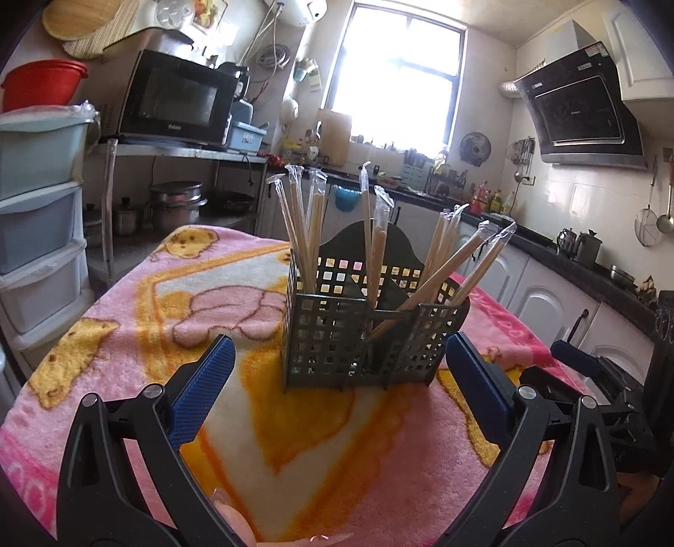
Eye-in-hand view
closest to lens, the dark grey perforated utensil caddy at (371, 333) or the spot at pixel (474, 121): The dark grey perforated utensil caddy at (371, 333)
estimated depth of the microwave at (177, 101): 21 inches
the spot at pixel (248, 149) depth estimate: 52 inches
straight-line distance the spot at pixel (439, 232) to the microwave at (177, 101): 31 inches
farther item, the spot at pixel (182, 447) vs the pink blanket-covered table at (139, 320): The pink blanket-covered table at (139, 320)
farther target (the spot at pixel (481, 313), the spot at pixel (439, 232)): The spot at pixel (481, 313)
